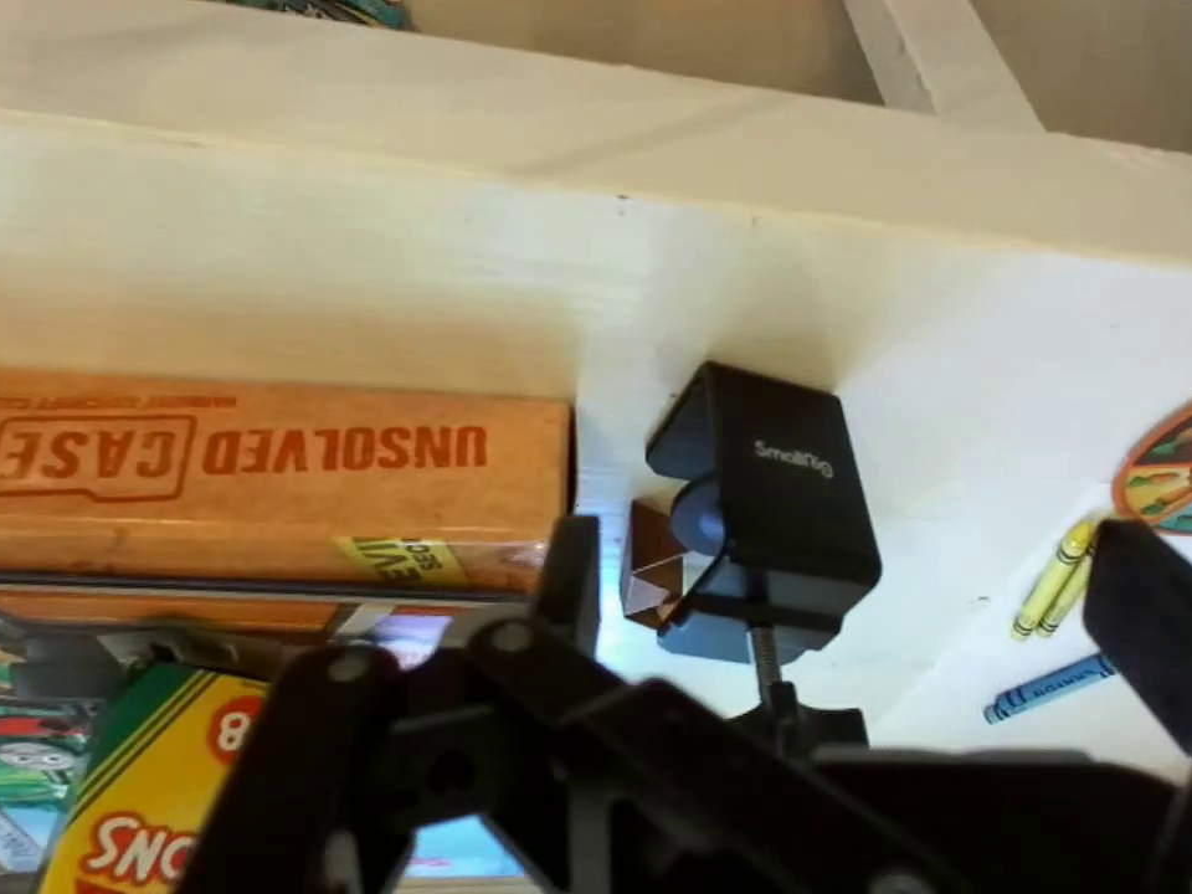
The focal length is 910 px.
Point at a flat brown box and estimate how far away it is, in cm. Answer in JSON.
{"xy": [217, 460], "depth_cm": 24.6}
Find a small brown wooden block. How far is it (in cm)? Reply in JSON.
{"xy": [650, 564], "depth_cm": 32.1}
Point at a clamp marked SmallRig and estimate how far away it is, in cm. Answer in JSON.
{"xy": [799, 486], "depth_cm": 25.0}
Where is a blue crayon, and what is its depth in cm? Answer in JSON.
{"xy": [1046, 690], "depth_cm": 46.5}
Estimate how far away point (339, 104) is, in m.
0.23
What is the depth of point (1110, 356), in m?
0.28
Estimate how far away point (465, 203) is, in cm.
22.5
